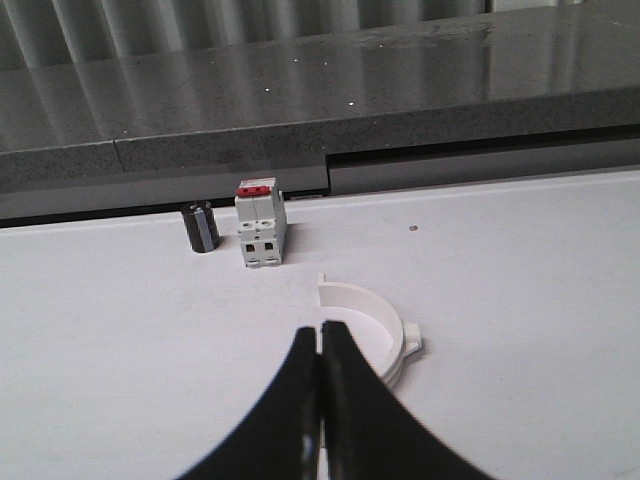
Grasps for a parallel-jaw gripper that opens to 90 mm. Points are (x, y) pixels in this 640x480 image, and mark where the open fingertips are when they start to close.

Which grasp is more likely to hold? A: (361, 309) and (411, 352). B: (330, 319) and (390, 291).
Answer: B

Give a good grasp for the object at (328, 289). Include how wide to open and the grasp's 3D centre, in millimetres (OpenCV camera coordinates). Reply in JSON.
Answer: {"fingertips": [[367, 326], [400, 312]], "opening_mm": 29, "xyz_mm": [51, 69, 374]}

